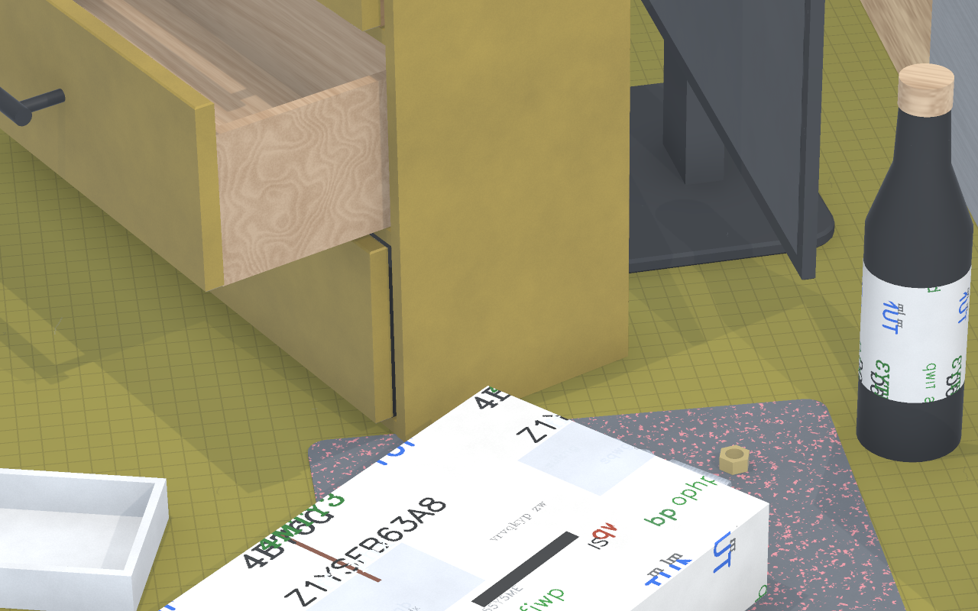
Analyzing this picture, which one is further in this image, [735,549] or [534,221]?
[534,221]

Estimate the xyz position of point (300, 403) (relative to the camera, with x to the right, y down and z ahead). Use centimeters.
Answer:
(-10.9, 5.7, 230.1)

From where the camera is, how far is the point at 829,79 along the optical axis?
263.3 centimetres

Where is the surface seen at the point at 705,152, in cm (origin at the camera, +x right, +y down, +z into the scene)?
(13.6, -9.6, 248.6)

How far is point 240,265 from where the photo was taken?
215.1cm

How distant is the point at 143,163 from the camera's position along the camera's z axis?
7.076 feet

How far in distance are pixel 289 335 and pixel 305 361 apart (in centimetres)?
1.9

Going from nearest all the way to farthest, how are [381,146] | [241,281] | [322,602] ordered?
[322,602] → [381,146] → [241,281]

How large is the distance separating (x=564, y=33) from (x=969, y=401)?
1.078ft

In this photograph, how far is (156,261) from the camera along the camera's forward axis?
8.011 feet

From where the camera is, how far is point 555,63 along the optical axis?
2.202 metres

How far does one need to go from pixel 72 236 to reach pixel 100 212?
0.107 feet

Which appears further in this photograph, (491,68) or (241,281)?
(241,281)

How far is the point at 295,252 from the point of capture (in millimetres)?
2171

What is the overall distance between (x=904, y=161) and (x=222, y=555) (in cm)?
43.0

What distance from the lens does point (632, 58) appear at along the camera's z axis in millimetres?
2663

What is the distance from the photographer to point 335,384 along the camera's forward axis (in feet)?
7.500
